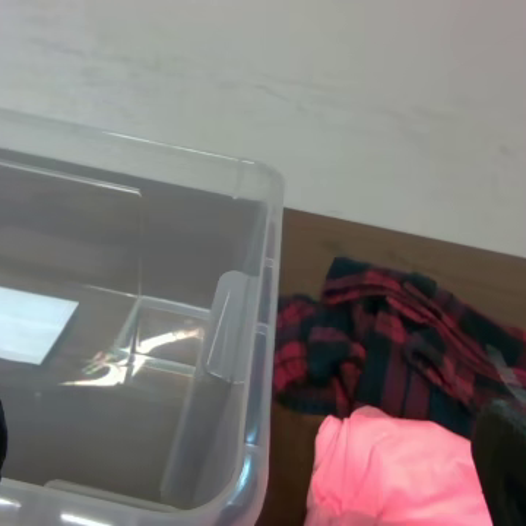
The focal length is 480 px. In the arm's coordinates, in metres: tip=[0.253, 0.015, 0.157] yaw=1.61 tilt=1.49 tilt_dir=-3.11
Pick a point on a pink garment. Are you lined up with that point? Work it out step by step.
Pink garment: pixel (393, 477)
Spot straight below the gripper: below the image
Gap right in the image ≈ 0.098 m
Gap up in the image ≈ 0.095 m
Image right, in the arm's axes = (cos(yaw), sin(yaw)) = (cos(1.61), sin(1.61)) = (-0.039, 0.999)
Image up, in the arm's axes = (-sin(yaw), cos(yaw)) = (-0.999, -0.039)
Move = gap right × image right + gap up × image up = 0.098 × (-0.039, 0.999) + 0.095 × (-0.999, -0.039) = (-0.099, 0.094) m
New position = tip + move = (0.253, 0.015) + (-0.099, 0.094) = (0.154, 0.109) m
Length of the move = √((-0.099)² + 0.094²) = 0.137 m
Lined up (within 0.02 m)? 0.137 ≥ 0.02, so no
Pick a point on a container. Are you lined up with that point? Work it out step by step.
Container: pixel (27, 257)
Spot straight below the gripper: below the image
Gap right in the image ≈ -0.157 m
Gap up in the image ≈ 0.267 m
Image right, in the arm's axes = (cos(yaw), sin(yaw)) = (cos(1.61), sin(1.61)) = (-0.039, 0.999)
Image up, in the arm's axes = (-sin(yaw), cos(yaw)) = (-0.999, -0.039)
Move = gap right × image right + gap up × image up = -0.157 × (-0.039, 0.999) + 0.267 × (-0.999, -0.039) = (-0.261, -0.167) m
New position = tip + move = (0.253, 0.015) + (-0.261, -0.167) = (-0.008, -0.152) m
Length of the move = √((-0.261)² + (-0.167)²) = 0.310 m
Lined up (within 0.02 m)? 0.310 ≥ 0.02, so no
